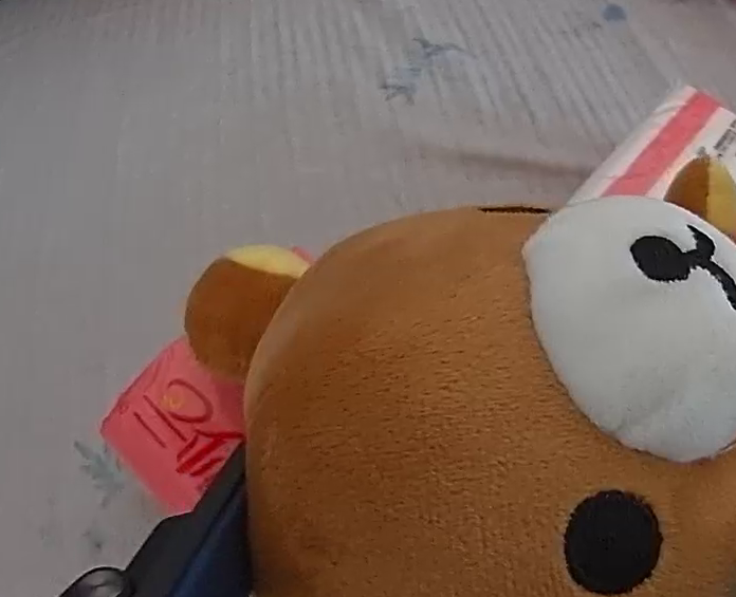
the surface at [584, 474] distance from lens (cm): 8.4
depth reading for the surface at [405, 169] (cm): 29.0
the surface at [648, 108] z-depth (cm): 31.4
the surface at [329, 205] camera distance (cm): 28.0
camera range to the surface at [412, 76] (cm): 32.3
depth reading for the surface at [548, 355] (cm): 8.9
